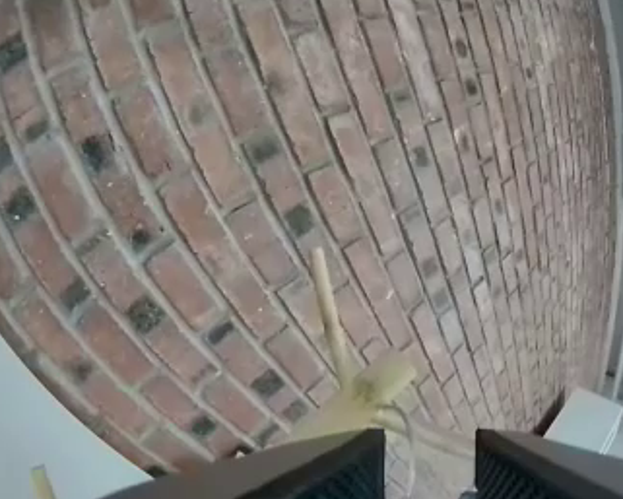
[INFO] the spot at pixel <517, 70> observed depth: 53.3 centimetres
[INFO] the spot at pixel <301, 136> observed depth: 41.1 centimetres
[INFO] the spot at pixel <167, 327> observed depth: 38.6 centimetres
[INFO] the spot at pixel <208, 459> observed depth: 41.7 centimetres
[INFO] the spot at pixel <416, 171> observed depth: 48.3 centimetres
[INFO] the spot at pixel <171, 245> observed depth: 37.8 centimetres
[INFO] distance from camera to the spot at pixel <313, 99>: 40.8 centimetres
